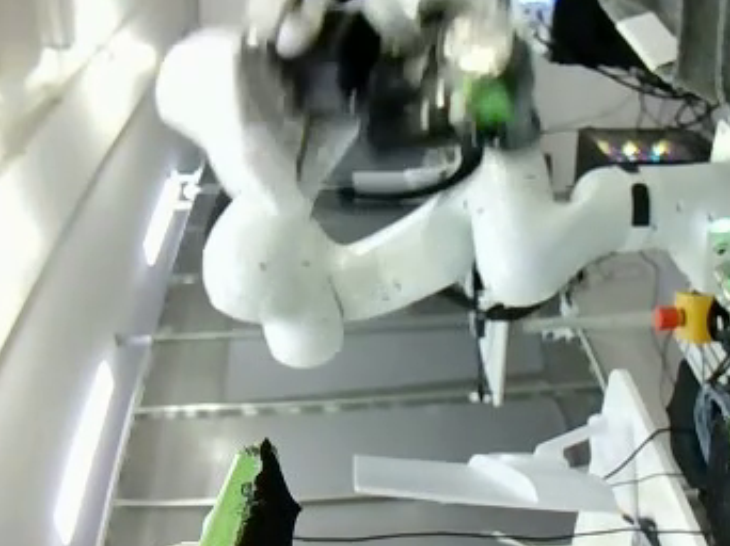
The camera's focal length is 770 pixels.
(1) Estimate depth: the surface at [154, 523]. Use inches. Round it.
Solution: 125 inches
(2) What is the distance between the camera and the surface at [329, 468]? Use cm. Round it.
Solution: 341 centimeters
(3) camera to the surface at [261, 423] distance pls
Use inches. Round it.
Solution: 144 inches
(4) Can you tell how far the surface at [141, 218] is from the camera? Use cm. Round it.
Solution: 427 centimeters
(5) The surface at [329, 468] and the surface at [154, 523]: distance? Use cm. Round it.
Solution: 82 centimeters
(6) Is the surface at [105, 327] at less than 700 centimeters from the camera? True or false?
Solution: True
